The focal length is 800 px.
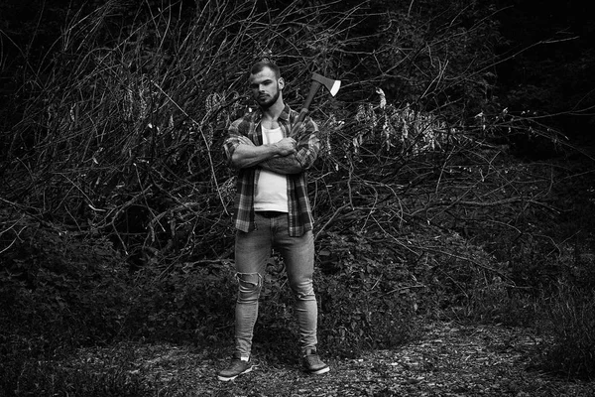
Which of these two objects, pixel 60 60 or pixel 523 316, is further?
pixel 60 60

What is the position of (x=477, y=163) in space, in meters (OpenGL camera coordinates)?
(2.00, 0.39, -8.91)

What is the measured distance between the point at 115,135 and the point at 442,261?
3397 millimetres

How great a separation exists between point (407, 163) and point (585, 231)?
9.12 feet

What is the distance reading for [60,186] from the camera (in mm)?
7395

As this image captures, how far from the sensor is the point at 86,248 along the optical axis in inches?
263

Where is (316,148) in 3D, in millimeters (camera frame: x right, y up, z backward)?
(119, 307, -4922)

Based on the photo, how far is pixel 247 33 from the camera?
8891mm

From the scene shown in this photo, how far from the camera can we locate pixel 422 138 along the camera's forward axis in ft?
26.2

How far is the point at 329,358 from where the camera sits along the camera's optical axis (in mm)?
5543

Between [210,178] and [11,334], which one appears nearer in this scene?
[11,334]

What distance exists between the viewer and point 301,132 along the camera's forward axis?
16.3ft

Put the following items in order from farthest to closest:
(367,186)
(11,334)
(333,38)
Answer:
(333,38) > (367,186) > (11,334)

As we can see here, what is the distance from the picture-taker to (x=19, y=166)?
8258 mm

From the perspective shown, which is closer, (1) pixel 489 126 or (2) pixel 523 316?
(2) pixel 523 316

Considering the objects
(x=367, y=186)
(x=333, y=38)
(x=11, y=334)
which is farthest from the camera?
(x=333, y=38)

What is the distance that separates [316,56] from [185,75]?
4.39 ft

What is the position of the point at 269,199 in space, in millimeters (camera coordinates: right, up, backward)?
(-171, -9, -4859)

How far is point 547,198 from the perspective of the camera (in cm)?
996

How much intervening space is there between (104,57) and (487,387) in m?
5.09

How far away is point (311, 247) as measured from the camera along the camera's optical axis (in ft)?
16.4

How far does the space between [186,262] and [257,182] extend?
2.40m

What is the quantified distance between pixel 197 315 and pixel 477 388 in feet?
7.13
